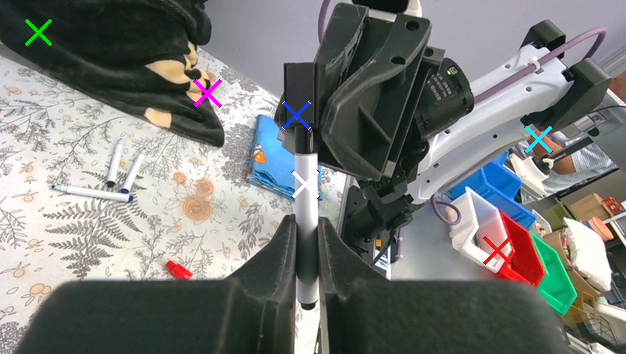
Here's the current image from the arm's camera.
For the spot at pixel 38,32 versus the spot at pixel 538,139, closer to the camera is the spot at pixel 38,32.
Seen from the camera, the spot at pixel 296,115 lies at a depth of 11.8 cm.
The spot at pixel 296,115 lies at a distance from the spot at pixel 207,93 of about 54.2 cm.
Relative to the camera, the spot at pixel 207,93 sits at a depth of 60.2 cm.
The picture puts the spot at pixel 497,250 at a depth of 76.9 cm.
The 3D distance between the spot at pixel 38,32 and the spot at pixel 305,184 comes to 53.6 cm.
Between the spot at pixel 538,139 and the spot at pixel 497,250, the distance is 77.7 cm.
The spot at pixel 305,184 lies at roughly 12.2 cm from the camera.
